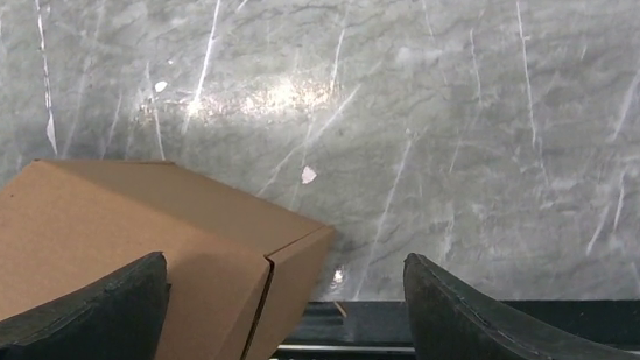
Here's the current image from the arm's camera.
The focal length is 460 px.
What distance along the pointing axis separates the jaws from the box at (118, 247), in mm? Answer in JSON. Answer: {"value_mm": 12}
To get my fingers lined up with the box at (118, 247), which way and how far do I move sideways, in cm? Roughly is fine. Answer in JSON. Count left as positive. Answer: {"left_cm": 6}
